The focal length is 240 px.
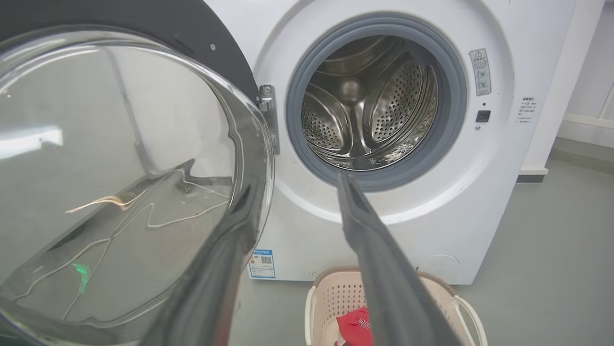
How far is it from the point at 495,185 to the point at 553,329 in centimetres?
41.6

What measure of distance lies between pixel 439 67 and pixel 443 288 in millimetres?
450

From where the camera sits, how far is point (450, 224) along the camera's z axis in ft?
1.763

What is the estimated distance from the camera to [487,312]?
22.96 inches

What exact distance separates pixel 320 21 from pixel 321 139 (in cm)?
23.0

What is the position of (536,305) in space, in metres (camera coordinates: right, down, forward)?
(0.617, 0.371, 0.585)

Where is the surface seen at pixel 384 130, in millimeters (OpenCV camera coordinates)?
(175, -78, 514)

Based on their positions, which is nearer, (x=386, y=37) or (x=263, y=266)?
(x=386, y=37)

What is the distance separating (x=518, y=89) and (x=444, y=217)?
0.292m

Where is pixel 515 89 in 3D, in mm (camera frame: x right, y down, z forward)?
(374, -137, 401)

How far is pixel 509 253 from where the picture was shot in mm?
748

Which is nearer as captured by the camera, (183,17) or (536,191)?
(183,17)

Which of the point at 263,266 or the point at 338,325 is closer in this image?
the point at 338,325

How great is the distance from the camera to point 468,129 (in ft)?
1.504

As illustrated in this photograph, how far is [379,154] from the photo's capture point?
0.538 m

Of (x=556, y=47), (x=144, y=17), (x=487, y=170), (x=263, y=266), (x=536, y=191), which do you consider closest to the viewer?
(x=144, y=17)

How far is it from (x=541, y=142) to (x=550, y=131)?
59 mm

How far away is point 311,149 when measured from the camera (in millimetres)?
513

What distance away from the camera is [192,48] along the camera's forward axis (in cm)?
27.8

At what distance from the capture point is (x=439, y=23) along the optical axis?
385mm

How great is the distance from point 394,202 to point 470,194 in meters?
0.157

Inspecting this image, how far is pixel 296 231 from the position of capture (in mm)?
581

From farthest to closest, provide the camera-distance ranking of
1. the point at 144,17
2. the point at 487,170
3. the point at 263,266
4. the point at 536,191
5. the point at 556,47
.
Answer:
the point at 536,191, the point at 263,266, the point at 487,170, the point at 556,47, the point at 144,17
